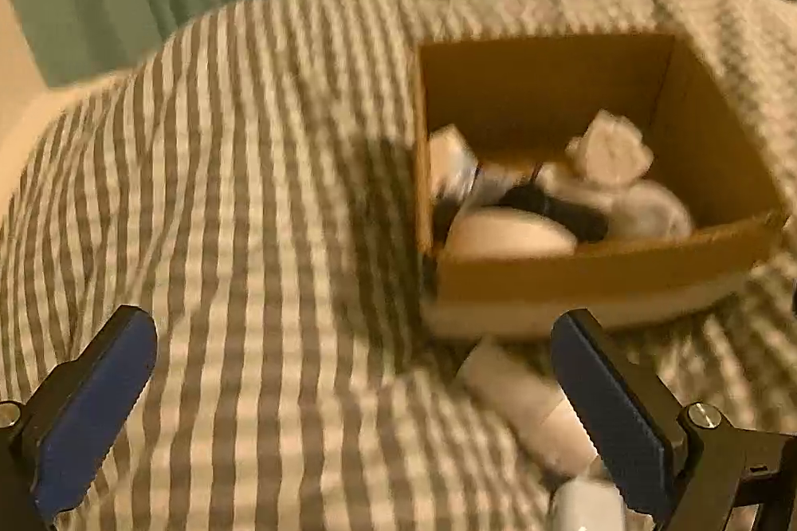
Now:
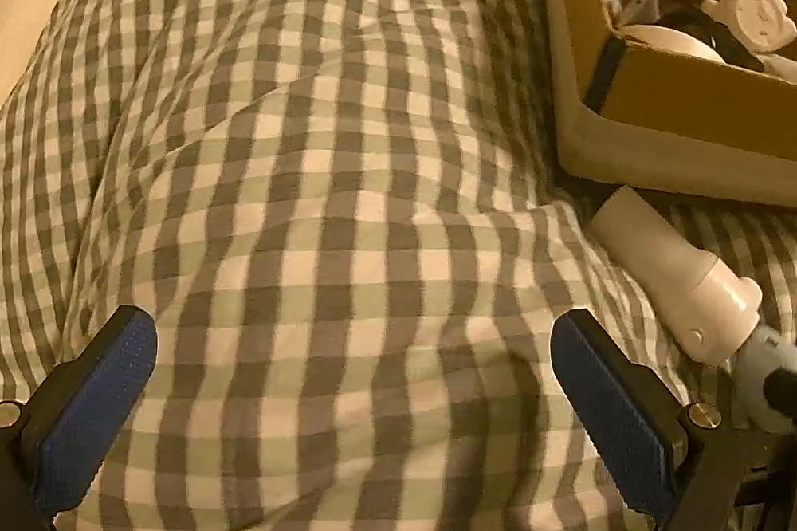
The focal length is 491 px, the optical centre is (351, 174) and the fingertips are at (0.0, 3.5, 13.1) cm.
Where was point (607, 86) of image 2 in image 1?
[435, 287]
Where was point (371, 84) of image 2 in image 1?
[252, 306]
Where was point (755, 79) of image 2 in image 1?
[564, 260]
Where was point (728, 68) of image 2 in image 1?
[534, 260]
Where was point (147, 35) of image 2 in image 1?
[90, 250]
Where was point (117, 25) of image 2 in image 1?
[65, 240]
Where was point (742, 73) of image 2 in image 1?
[549, 260]
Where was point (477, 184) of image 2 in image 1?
[334, 375]
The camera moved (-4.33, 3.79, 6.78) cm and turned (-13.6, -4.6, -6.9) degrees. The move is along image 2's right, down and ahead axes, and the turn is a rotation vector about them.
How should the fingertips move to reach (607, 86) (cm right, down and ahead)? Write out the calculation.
In image 1: (435, 287)
Lens distortion: too large to triangulate
Depth by eye ~ 16.9 cm
Right of the camera ~ 9.9 cm
Down from the camera ~ -3.4 cm
Offset = (right, down, depth) - fingertips = (9.9, -3.4, 16.9) - (0.0, 3.5, 13.1) = (9.9, -6.9, 3.8) cm
Would closing now pinch that exact spot? no
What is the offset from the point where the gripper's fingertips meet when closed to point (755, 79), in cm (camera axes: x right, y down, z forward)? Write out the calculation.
In image 1: (564, 260)
Lens distortion: too large to triangulate
Depth by eye ~ 13.8 cm
Right of the camera ~ 15.5 cm
Down from the camera ~ -3.6 cm
Offset = (right, down, depth) - fingertips = (15.5, -3.6, 13.8) - (0.0, 3.5, 13.1) = (15.5, -7.1, 0.7) cm
Would closing now pinch that exact spot? no
